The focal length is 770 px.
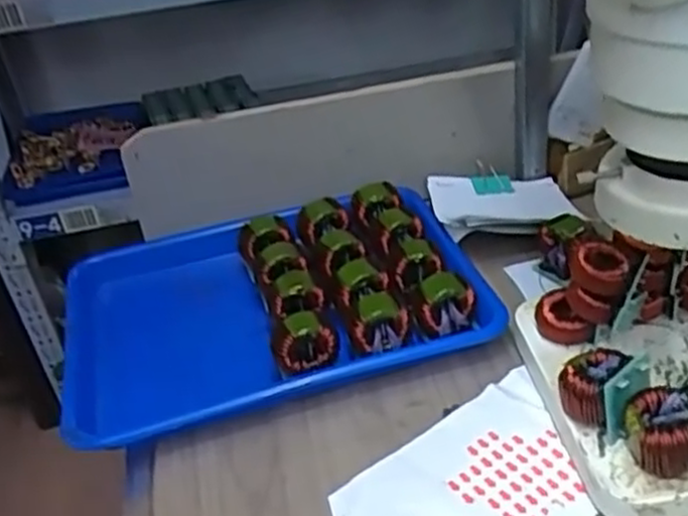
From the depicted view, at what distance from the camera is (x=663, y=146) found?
0.387 m

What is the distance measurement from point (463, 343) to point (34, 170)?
4.057 ft

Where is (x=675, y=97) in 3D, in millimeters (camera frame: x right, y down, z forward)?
(159, -77, 360)

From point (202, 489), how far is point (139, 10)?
3.247 feet

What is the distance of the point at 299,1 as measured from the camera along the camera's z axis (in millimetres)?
1325

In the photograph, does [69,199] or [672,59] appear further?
[69,199]

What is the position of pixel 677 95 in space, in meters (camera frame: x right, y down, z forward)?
(0.159, -0.078, 0.360)

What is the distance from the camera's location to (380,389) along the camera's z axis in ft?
1.895

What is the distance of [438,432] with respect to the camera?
53.2cm

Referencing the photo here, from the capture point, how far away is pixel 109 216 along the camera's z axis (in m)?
1.460

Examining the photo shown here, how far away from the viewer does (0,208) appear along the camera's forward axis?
1440 mm

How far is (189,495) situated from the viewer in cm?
52.2

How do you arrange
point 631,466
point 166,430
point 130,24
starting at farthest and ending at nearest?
point 130,24
point 166,430
point 631,466

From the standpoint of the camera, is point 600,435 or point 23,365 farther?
point 23,365

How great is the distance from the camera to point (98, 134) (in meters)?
1.622

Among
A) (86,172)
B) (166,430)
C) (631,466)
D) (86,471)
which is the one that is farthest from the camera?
(86,471)

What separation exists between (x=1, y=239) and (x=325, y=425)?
1.108 m

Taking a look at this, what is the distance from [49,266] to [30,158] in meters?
0.237

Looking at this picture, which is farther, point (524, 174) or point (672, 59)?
point (524, 174)

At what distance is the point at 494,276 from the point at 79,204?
0.986m

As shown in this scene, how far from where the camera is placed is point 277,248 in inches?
25.81

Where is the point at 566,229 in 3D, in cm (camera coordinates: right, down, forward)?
(18.9, -2.4, 64.1)

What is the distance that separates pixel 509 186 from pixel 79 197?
0.970 metres
